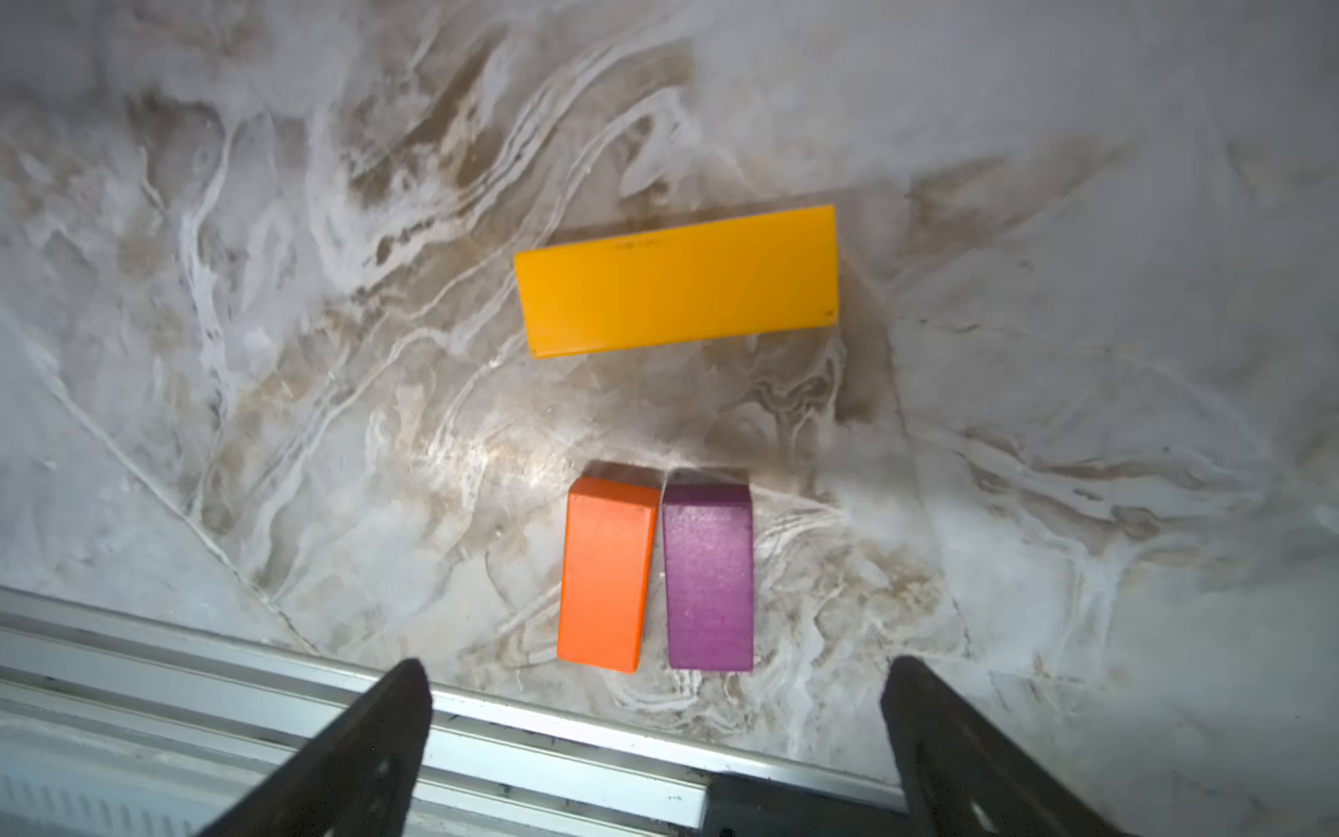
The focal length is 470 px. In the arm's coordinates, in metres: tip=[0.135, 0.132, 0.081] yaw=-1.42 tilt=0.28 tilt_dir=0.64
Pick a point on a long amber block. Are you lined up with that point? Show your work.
Long amber block: pixel (678, 279)
Going straight down, the gripper lands at: (687, 540)
Gap right in the image ~ -0.004 m
Gap up in the image ~ 0.075 m
Image right, in the arm's axes = (cos(yaw), sin(yaw)) = (cos(-1.42), sin(-1.42)) = (0.150, -0.989)
Image up, in the arm's axes = (-sin(yaw), cos(yaw)) = (0.989, 0.150)
Move = gap right * image right + gap up * image up = -0.004 * (0.150, -0.989) + 0.075 * (0.989, 0.150) = (0.074, 0.015) m
New position = tip + move = (0.135, 0.132) + (0.074, 0.015) = (0.209, 0.147) m
Length of the move = sqrt(0.074**2 + 0.015**2) = 0.076 m
Lined up (within 0.02 m)? 0.076 >= 0.02, so no
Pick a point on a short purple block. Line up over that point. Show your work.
Short purple block: pixel (710, 576)
Going straight down, the gripper lands at: (687, 540)
Gap right in the image ~ 0.008 m
Gap up in the image ~ -0.011 m
Image right, in the arm's axes = (cos(yaw), sin(yaw)) = (cos(-1.42), sin(-1.42)) = (0.150, -0.989)
Image up, in the arm's axes = (-sin(yaw), cos(yaw)) = (0.989, 0.150)
Move = gap right * image right + gap up * image up = 0.008 * (0.150, -0.989) + (-0.011) * (0.989, 0.150) = (-0.010, -0.010) m
New position = tip + move = (0.135, 0.132) + (-0.010, -0.010) = (0.125, 0.122) m
Length of the move = sqrt((-0.010)**2 + (-0.010)**2) = 0.014 m
Lined up before moving (within 0.02 m)? 0.014 < 0.02, so yes
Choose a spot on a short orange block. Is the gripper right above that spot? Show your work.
Short orange block: pixel (604, 572)
Going straight down, the gripper lands at: (687, 540)
Gap right in the image ~ -0.027 m
Gap up in the image ~ -0.013 m
Image right, in the arm's axes = (cos(yaw), sin(yaw)) = (cos(-1.42), sin(-1.42)) = (0.150, -0.989)
Image up, in the arm's axes = (-sin(yaw), cos(yaw)) = (0.989, 0.150)
Move = gap right * image right + gap up * image up = -0.027 * (0.150, -0.989) + (-0.013) * (0.989, 0.150) = (-0.017, 0.025) m
New position = tip + move = (0.135, 0.132) + (-0.017, 0.025) = (0.118, 0.157) m
Length of the move = sqrt((-0.017)**2 + 0.025**2) = 0.030 m
Lined up (within 0.02 m)? 0.030 >= 0.02, so no
